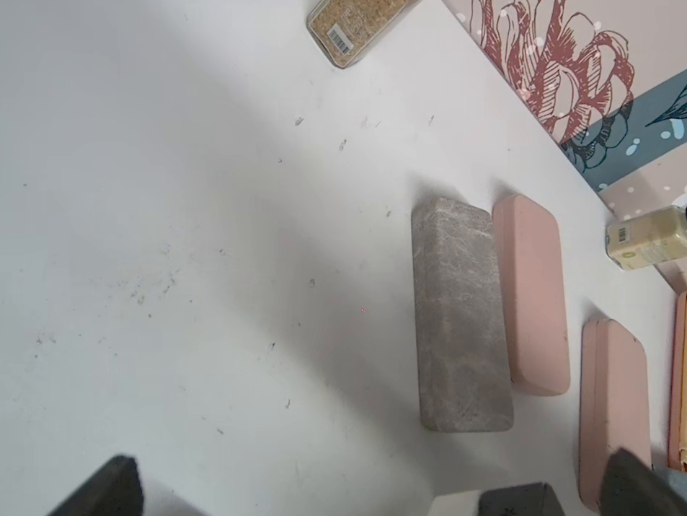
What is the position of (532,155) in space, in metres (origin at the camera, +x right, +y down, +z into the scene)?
(0.215, -0.110, 0.531)

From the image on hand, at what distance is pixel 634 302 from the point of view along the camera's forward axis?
57.9 cm

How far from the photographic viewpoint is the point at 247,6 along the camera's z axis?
0.353m

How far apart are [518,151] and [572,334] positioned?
186mm

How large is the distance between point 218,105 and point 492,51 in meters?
0.389

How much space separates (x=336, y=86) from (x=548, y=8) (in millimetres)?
296

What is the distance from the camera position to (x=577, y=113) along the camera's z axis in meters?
0.583

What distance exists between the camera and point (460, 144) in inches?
18.11

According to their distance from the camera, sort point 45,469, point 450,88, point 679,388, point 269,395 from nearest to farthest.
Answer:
1. point 45,469
2. point 269,395
3. point 450,88
4. point 679,388

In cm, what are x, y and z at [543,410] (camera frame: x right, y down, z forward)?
(17.6, 12.3, 43.3)

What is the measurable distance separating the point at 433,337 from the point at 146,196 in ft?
0.683

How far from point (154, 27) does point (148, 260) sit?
14.5cm

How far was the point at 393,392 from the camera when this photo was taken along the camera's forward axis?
0.348 m

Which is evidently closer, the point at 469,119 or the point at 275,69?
the point at 275,69

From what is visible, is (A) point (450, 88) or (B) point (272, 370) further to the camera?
(A) point (450, 88)

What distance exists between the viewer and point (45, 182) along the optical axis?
0.256 m

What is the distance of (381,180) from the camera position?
390mm

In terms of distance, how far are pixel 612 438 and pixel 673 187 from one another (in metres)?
0.349

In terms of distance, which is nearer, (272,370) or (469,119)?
(272,370)

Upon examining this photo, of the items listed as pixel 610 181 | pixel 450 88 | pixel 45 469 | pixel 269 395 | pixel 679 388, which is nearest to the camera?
pixel 45 469

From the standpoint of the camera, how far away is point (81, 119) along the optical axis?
0.891 ft

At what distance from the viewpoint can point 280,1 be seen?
1.226 feet

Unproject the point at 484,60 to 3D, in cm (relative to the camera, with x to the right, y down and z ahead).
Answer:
(16.0, -20.9, 52.2)
